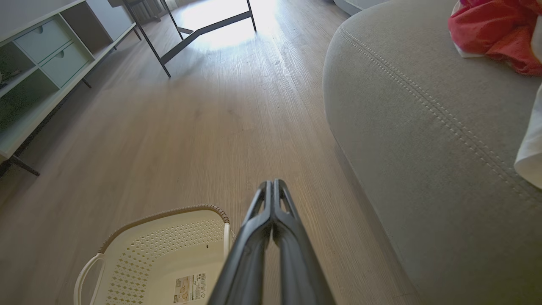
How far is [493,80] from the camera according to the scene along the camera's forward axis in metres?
0.187

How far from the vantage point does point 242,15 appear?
1410 millimetres

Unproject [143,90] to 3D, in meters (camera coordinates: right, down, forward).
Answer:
(-0.803, -0.387, 1.304)

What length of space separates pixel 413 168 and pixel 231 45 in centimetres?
145.6

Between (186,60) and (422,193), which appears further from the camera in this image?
(186,60)

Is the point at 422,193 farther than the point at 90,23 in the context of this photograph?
No

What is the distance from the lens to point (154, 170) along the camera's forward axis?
785 mm

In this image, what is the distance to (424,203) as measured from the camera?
0.742ft

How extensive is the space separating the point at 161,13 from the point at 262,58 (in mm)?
2523

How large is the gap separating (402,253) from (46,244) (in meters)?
1.059

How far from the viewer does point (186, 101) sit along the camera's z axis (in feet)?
3.487

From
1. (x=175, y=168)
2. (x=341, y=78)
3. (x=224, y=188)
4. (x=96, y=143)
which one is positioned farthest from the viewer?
(x=96, y=143)

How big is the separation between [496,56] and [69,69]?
188.8cm

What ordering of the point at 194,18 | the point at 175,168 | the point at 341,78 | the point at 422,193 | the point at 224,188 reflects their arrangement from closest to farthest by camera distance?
the point at 422,193, the point at 341,78, the point at 224,188, the point at 175,168, the point at 194,18

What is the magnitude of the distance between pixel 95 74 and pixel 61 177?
133.6 cm

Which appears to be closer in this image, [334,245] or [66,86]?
[334,245]

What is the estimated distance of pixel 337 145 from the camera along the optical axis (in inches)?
25.27

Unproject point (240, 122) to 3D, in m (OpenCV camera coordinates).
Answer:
(-0.121, -0.115, 0.840)

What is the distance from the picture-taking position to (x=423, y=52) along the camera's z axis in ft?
0.826

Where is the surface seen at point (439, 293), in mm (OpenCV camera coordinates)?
(191, 161, 229)

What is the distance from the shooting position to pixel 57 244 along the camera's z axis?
2.214 feet

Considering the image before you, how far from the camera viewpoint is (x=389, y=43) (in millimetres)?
296

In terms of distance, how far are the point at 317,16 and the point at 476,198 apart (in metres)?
1.520
